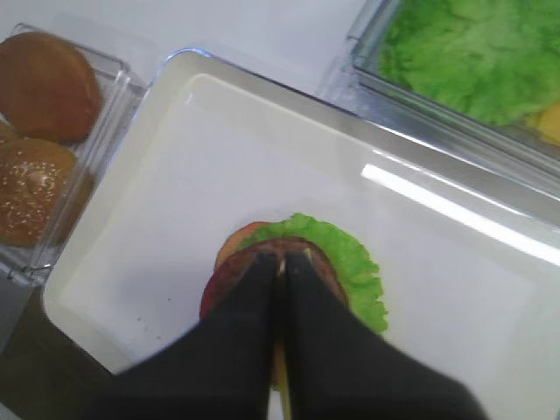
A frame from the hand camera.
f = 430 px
From the camera's viewpoint, the farther of point column 298, row 314 and point column 144, row 353 is point column 144, row 353.
Point column 171, row 233 lies at a distance from point column 110, row 170 of about 73 millimetres.
Between point column 293, row 332 and point column 311, row 22, the distance is 312 millimetres.
The distance from point column 144, row 353 to point column 171, row 38 is 270 millimetres.
Between point column 311, row 22 and point column 293, row 332, the one that lies farther from the camera is point column 311, row 22.
Relative to the camera, point column 171, row 233 sits at a depth of 349 millimetres.
The distance from the camera to point column 110, row 170 comes out to 353 millimetres.
